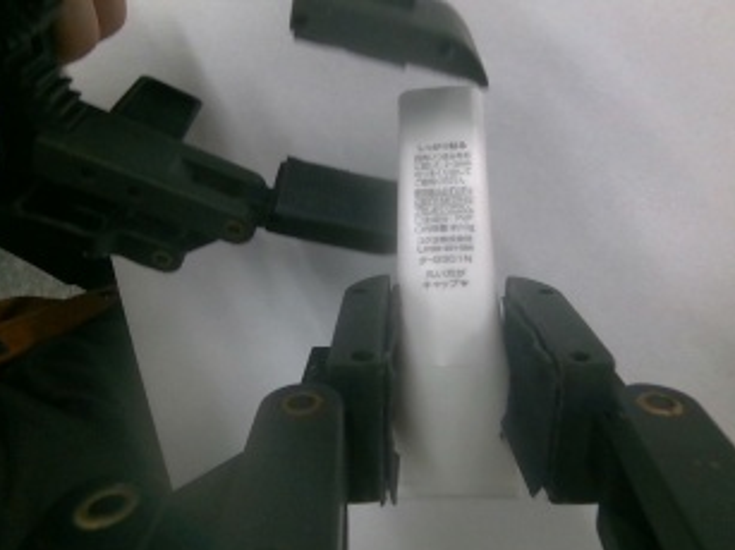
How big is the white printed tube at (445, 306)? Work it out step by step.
Real size ≈ 7.2 cm
Edge pixels: (429, 89), (459, 495)
Size in the image = √((459 − 429)² + (495 − 89)²) = 407 px
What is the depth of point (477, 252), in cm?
8.5
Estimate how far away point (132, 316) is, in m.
0.188
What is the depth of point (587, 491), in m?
0.072
